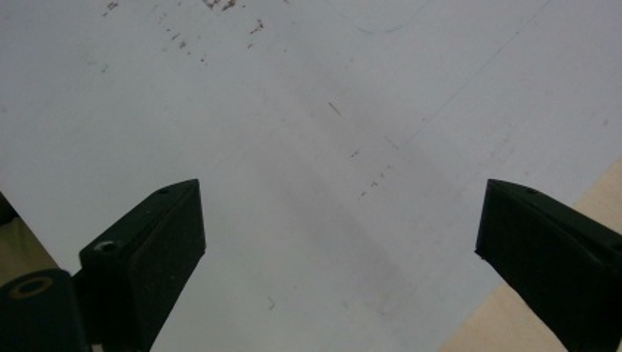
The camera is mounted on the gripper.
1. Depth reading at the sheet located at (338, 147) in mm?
251 mm.
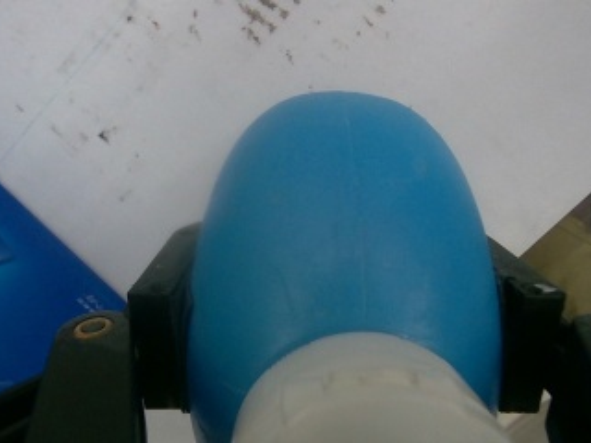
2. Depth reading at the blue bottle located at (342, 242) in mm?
76 mm.
